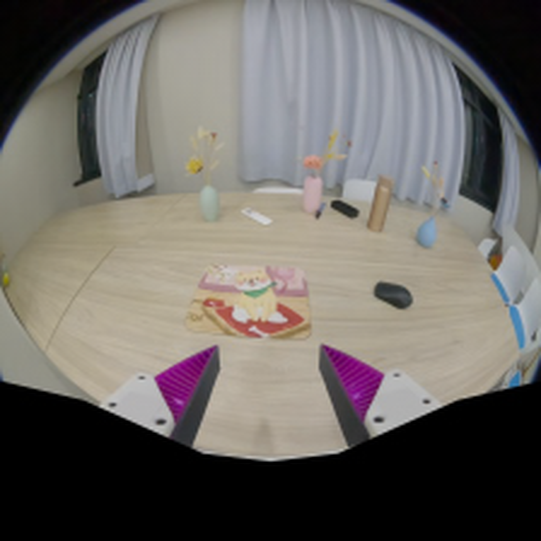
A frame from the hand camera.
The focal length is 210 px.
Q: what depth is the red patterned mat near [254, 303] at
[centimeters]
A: 45.3 centimeters
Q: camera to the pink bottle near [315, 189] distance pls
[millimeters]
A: 729 millimeters
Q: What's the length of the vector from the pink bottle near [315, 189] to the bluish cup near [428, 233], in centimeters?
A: 46.5 centimeters
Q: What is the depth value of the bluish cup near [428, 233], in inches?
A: 24.0 inches
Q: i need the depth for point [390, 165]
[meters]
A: 1.135 meters
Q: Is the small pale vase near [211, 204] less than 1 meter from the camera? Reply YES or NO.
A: YES
